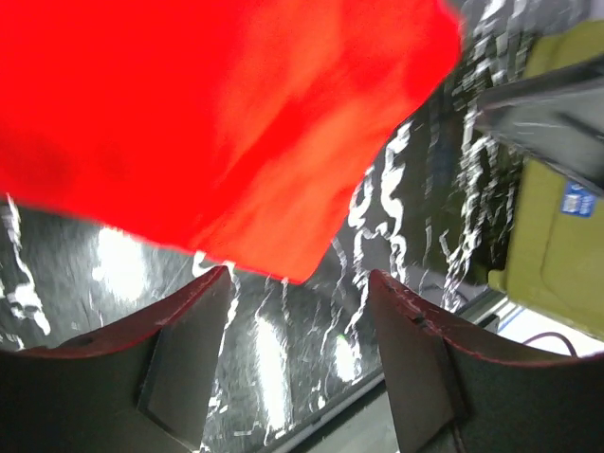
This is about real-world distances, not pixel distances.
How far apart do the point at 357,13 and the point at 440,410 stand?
0.198 metres

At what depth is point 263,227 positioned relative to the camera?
0.709ft

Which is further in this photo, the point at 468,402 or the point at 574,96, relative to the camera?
the point at 574,96

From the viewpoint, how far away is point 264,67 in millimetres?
181

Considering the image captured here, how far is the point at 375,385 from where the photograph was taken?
0.391 metres

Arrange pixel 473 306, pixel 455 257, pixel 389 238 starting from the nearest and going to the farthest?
pixel 389 238 < pixel 455 257 < pixel 473 306

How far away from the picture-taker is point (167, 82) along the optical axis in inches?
6.36

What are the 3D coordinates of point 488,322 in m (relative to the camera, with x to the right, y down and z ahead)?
(0.271, 0.140, 0.531)

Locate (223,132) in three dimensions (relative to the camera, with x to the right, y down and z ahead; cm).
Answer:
(-3.8, -4.6, 17.9)

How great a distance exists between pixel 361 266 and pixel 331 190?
0.106 metres

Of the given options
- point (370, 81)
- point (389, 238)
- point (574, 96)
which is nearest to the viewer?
point (574, 96)

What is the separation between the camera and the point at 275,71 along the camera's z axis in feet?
0.606

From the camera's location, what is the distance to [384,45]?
0.707 feet

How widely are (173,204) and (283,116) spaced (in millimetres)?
72

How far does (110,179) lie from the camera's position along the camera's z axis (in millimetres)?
162

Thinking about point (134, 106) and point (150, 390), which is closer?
point (150, 390)

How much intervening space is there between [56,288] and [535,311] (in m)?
0.508

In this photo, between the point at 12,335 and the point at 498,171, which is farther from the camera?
the point at 498,171

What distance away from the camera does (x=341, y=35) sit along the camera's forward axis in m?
0.198

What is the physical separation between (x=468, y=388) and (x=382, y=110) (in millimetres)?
198

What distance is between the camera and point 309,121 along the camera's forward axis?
7.97 inches

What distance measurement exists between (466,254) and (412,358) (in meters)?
0.387

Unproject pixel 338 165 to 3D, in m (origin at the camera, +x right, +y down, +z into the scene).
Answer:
(0.023, -0.038, 0.233)
